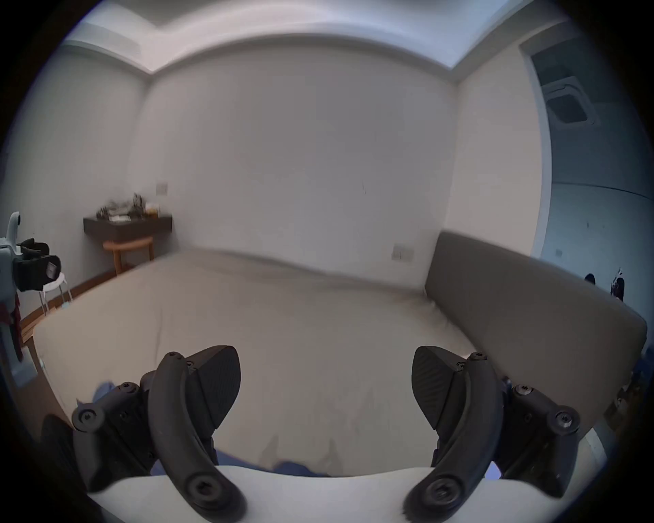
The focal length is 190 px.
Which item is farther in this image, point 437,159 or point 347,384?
point 437,159

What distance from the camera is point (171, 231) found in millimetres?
1395

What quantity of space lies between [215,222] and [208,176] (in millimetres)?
386

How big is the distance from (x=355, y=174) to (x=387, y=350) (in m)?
1.12

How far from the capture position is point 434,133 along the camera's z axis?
1131mm

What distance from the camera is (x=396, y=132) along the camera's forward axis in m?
1.16

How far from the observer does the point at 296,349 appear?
2.090 feet

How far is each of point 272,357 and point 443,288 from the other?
113.0 cm

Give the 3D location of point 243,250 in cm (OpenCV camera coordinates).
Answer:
(-66.4, -9.0, 143.9)

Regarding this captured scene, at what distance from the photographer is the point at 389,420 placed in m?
0.40

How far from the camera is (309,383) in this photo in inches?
19.86

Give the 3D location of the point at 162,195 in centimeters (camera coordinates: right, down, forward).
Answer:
(-153.9, -62.3, 130.5)

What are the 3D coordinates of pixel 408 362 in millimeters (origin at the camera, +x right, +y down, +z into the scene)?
(316, 389, 643)

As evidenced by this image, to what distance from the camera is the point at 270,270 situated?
1.30 meters

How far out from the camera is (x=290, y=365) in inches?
22.03

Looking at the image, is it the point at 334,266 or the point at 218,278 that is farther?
the point at 334,266

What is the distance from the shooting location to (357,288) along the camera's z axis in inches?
49.57

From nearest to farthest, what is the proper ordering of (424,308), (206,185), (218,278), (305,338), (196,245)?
1. (305,338)
2. (218,278)
3. (424,308)
4. (206,185)
5. (196,245)

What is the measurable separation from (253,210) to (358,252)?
846 mm

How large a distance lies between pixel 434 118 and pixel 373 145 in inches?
23.81

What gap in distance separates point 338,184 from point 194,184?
119.6 centimetres

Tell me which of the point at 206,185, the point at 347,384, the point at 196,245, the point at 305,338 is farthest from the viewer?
the point at 196,245

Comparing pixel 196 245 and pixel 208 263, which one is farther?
pixel 196 245
